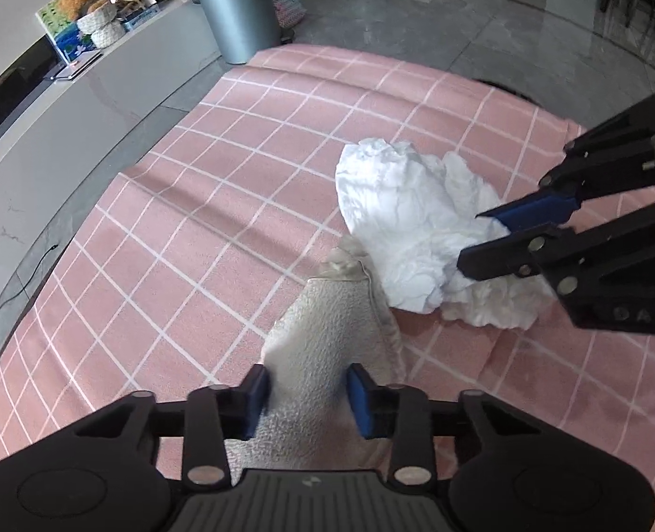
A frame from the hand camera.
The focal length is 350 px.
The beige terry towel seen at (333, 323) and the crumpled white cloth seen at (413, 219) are 7 cm apart.
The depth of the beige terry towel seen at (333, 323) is 13 cm.
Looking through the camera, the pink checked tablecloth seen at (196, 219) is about 24 cm away.
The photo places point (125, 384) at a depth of 19 cm.
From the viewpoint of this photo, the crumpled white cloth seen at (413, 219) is 16 cm away.
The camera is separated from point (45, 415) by 18 cm.
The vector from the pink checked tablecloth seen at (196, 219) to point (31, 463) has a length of 21 cm.
